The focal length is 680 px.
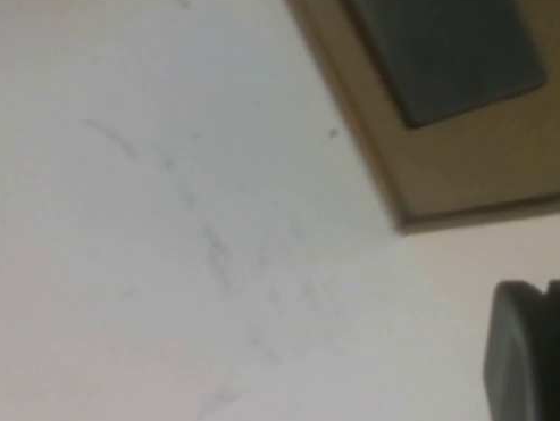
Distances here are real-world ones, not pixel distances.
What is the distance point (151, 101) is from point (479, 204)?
0.155m

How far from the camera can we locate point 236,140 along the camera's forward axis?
315mm

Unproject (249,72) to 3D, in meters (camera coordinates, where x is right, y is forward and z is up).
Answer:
(-0.015, 0.324, 0.066)

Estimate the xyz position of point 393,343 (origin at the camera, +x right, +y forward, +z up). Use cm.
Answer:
(5.8, 35.5, -6.8)

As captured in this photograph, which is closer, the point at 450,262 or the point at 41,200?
the point at 41,200

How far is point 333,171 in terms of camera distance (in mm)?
346

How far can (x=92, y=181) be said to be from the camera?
0.272 metres

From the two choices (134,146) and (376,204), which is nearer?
(134,146)

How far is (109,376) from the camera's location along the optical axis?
26.5 centimetres

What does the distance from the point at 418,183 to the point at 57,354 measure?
0.183 m

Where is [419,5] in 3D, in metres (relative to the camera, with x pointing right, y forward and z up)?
(0.058, 0.286, 0.085)

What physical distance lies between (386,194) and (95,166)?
6.02 inches

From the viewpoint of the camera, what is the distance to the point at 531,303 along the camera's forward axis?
10.4 centimetres

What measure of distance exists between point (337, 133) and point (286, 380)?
0.411 feet

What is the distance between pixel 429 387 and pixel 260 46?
0.197 meters

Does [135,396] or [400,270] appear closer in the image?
[135,396]

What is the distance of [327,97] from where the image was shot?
0.349 m

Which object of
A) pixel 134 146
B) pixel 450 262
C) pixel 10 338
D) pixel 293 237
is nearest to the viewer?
pixel 10 338

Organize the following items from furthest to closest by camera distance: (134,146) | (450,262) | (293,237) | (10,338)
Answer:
(450,262)
(293,237)
(134,146)
(10,338)

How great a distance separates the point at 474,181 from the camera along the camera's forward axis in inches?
12.29

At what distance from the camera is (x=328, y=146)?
0.346m

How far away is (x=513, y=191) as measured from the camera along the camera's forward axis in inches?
11.81

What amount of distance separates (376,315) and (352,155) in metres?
0.083
